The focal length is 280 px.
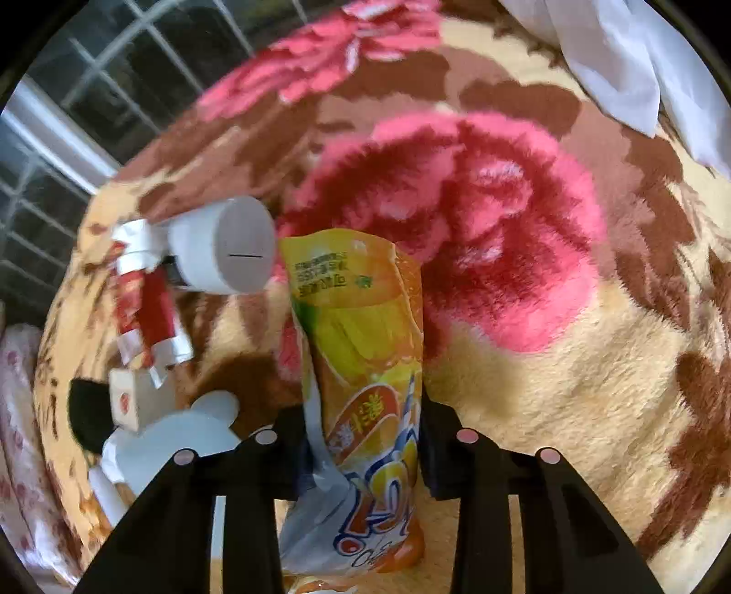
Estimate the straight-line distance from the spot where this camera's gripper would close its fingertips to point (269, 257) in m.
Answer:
0.088

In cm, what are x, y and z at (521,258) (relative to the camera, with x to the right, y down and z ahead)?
(7.2, -2.8, 11.7)

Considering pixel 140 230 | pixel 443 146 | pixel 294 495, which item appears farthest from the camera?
pixel 443 146

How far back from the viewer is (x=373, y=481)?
0.072 meters

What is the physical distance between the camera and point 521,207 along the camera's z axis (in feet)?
0.401

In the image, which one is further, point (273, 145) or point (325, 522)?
point (273, 145)

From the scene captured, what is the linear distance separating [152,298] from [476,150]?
0.193 meters

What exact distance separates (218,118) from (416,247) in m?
0.290

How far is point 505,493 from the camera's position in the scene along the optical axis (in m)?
0.053

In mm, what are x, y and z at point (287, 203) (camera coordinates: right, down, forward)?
(-49, -69, 157)

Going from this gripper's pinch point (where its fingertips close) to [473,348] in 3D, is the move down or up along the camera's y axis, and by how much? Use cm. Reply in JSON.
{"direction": "up", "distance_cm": 2.3}

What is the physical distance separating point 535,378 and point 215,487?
12.5 cm

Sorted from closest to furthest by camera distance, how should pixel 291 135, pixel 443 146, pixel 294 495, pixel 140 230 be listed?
pixel 294 495, pixel 140 230, pixel 443 146, pixel 291 135

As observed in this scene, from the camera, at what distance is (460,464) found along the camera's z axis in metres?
0.071

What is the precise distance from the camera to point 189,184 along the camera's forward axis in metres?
0.201

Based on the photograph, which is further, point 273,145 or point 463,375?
point 273,145

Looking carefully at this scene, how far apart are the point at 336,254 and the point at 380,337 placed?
26 mm

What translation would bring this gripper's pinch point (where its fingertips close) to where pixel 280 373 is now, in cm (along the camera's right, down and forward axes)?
(-4.4, -0.9, 0.2)

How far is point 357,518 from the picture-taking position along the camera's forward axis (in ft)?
0.225

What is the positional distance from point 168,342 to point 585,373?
0.208m

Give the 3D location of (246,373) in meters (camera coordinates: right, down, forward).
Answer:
(-0.063, 0.029, 0.135)

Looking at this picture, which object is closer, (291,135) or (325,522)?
(325,522)

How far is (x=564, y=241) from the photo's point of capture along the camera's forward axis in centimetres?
11.3

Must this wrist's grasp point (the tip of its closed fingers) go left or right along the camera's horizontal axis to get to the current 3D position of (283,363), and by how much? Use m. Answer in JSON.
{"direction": "left", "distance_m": 0.042}

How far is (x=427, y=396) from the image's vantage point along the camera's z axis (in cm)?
10.2

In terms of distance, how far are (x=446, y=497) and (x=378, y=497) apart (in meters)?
0.020

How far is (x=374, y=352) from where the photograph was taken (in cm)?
7.4
